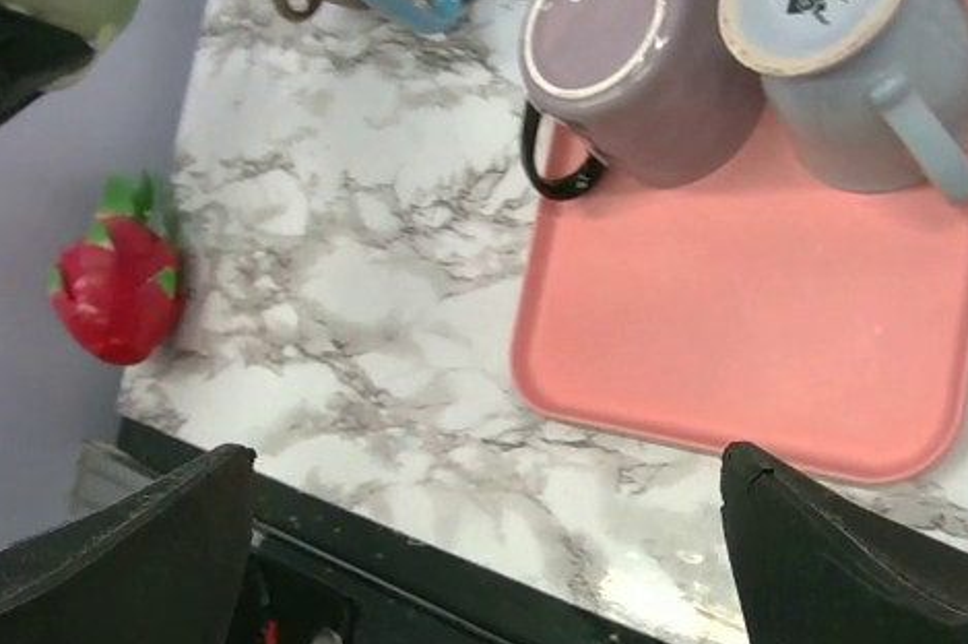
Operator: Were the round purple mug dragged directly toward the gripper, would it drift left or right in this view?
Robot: left
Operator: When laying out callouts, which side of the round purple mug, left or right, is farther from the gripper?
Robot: right
